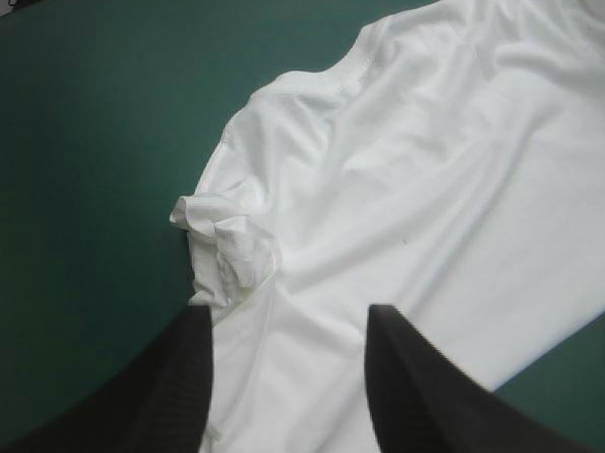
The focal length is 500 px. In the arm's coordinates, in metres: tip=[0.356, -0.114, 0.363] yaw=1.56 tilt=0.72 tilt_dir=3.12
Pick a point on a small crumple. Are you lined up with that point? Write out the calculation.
Small crumple: at (226, 248)
Spot straight below the gripper: (291, 377)
Offset right in the image ≈ -0.043 m
Offset up in the image ≈ 0.084 m
Image right, in the arm's axes = (cos(yaw), sin(yaw)) = (cos(1.56), sin(1.56)) = (0.011, 1.000)
Image up, in the arm's axes = (-sin(yaw), cos(yaw)) = (-1.000, 0.011)
Move = offset right × image right + offset up × image up = -0.043 × (0.011, 1.000) + 0.084 × (-1.000, 0.011) = (-0.084, -0.042) m
New position = tip + move = (0.356, -0.114) + (-0.084, -0.042) = (0.272, -0.156) m
Length of the move = √((-0.084)² + (-0.042)²) = 0.094 m
Lined up (within 0.02 m)? 0.094 ≥ 0.02, so no
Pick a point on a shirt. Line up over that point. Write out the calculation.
Shirt: at (415, 192)
Spot straight below the gripper: (291, 377)
Offset right in the image ≈ 0.111 m
Offset up in the image ≈ 0.148 m
Image right, in the arm's axes = (cos(yaw), sin(yaw)) = (cos(1.56), sin(1.56)) = (0.011, 1.000)
Image up, in the arm's axes = (-sin(yaw), cos(yaw)) = (-1.000, 0.011)
Move = offset right × image right + offset up × image up = 0.111 × (0.011, 1.000) + 0.148 × (-1.000, 0.011) = (-0.147, 0.113) m
New position = tip + move = (0.356, -0.114) + (-0.147, 0.113) = (0.209, -0.001) m
Length of the move = √((-0.147)² + 0.113²) = 0.185 m
Lined up to begin with (within 0.02 m)? 0.185 ≥ 0.02, so no
